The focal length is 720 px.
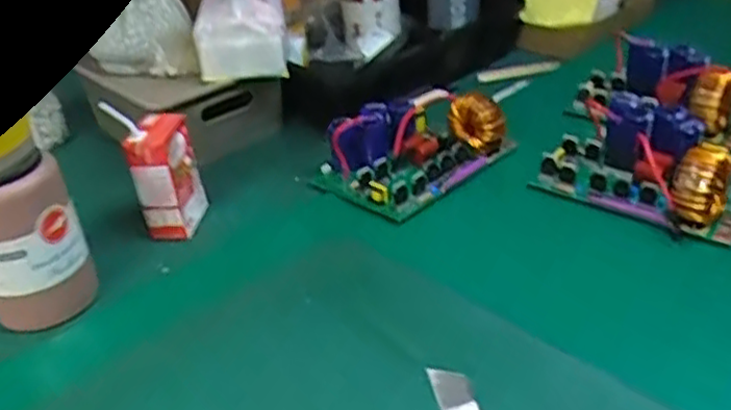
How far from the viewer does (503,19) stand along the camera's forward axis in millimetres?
1035

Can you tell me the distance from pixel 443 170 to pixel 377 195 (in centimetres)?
7.9

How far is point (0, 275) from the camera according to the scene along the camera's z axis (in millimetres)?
571

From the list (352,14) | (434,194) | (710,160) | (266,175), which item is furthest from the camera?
(352,14)

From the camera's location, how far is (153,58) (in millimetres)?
818

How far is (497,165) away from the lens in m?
0.763

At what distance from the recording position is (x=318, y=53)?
3.460 ft

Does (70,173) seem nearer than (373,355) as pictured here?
No

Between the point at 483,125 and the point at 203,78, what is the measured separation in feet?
1.010

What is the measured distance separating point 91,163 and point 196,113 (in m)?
0.156

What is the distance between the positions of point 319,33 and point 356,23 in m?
0.072

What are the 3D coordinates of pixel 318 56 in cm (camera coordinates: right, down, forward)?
(-6.9, -21.7, 105.5)

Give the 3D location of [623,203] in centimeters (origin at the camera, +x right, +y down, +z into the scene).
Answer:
(23.4, -0.1, 65.5)

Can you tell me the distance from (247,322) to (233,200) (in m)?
0.196

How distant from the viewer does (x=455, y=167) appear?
736mm

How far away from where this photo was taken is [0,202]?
1.805 ft

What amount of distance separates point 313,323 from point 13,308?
248 millimetres

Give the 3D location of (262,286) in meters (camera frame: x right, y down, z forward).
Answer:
(-0.089, 0.071, 0.623)

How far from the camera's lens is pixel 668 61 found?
82.6cm

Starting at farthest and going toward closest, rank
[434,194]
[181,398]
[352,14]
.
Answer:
[352,14] > [434,194] > [181,398]

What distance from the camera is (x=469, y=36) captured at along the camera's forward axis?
987 millimetres

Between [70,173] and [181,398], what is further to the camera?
[70,173]

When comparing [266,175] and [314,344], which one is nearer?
[314,344]
